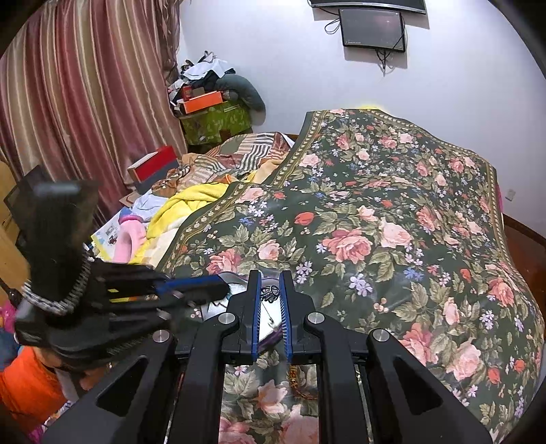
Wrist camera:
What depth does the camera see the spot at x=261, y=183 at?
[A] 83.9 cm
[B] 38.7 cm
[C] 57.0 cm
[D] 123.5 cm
C
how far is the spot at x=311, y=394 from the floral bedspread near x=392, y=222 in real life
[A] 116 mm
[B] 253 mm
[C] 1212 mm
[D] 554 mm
B
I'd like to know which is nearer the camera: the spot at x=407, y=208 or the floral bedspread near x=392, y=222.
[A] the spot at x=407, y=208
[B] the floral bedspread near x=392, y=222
B
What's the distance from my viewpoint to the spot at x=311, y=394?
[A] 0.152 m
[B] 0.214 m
A
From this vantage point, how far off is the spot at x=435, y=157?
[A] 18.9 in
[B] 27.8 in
A
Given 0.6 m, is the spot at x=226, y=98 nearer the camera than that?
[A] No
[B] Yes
A
